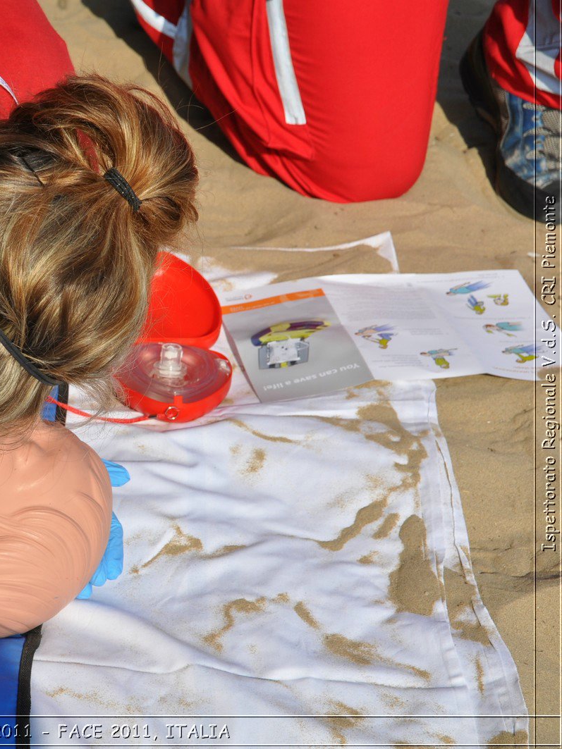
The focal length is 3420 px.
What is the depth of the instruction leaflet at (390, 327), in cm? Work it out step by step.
Edges: (230, 345), (549, 317)
Actual span ≈ 28.2 cm
Apparent span = √((549 − 230)² + (345 − 317)²) = 320 px
Depth = focal length × actual span / apparent span = 3420 × 28.2 / 320 = 301.4 cm
